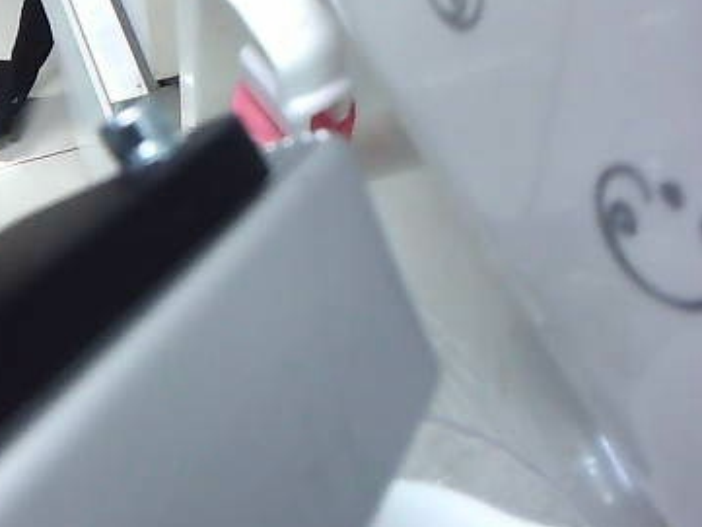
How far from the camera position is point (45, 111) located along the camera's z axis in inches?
45.41

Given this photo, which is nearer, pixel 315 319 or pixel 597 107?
pixel 315 319

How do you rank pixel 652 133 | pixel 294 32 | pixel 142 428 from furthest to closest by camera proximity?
pixel 294 32, pixel 652 133, pixel 142 428

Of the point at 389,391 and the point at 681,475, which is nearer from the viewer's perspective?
the point at 389,391

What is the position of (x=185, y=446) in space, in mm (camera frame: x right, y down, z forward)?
(-8, 9, 43)

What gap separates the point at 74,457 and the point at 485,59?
0.080m

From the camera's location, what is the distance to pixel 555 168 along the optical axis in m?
0.100

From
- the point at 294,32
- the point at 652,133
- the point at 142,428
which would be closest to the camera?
the point at 142,428

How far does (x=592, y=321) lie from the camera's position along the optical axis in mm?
102

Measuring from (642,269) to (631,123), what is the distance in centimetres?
1.5

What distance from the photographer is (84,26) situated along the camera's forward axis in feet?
1.574

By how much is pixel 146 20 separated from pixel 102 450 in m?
0.413

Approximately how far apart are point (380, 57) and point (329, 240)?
2.99 inches

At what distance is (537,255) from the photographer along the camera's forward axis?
10.8cm

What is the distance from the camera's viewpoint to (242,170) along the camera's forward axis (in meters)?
0.060

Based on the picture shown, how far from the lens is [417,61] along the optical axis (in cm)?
12.1

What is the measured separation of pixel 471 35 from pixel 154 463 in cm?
7.9

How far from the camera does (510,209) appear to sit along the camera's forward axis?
11.0 centimetres

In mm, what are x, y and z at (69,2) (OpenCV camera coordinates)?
(-164, -152, 501)

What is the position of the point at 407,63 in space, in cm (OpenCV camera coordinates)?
(0.8, -2.8, 12.3)

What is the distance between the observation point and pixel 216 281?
0.167 ft

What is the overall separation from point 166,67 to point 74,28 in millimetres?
86

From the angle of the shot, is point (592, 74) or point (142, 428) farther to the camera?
point (592, 74)
